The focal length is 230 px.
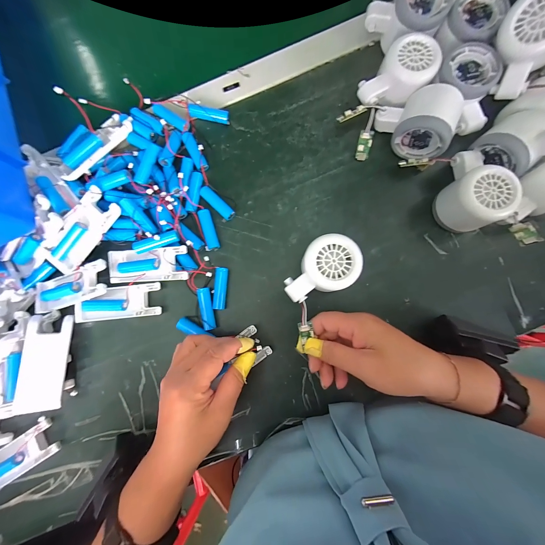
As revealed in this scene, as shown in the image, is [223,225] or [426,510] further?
[223,225]

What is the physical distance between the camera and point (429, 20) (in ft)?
0.860

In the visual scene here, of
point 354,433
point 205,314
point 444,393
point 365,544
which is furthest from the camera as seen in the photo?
point 205,314

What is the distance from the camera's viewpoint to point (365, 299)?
280 millimetres

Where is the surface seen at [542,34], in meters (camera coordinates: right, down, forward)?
(0.253, -0.223, 0.221)

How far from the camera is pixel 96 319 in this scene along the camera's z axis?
287 millimetres

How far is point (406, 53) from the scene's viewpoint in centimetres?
25.3

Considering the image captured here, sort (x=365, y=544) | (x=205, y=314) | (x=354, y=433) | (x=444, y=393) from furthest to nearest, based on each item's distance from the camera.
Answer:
(x=205, y=314) > (x=354, y=433) > (x=444, y=393) > (x=365, y=544)

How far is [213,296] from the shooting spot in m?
0.285

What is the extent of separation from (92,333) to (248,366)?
0.693 ft

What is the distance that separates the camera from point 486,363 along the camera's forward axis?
0.712ft

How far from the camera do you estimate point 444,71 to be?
253 millimetres

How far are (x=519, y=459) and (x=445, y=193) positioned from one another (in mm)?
245

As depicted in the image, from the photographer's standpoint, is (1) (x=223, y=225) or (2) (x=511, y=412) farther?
(1) (x=223, y=225)

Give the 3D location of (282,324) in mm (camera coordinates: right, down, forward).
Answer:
(12, 64, 287)

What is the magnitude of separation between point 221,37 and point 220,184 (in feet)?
2.325

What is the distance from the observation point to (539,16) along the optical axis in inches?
8.64

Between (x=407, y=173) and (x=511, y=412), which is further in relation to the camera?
(x=407, y=173)

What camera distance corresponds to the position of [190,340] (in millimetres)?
253

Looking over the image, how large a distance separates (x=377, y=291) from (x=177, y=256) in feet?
0.803

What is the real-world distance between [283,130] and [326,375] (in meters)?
0.304

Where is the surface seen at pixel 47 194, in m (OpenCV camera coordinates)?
(-0.262, -0.091, 0.273)

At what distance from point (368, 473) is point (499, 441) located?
4.15 inches
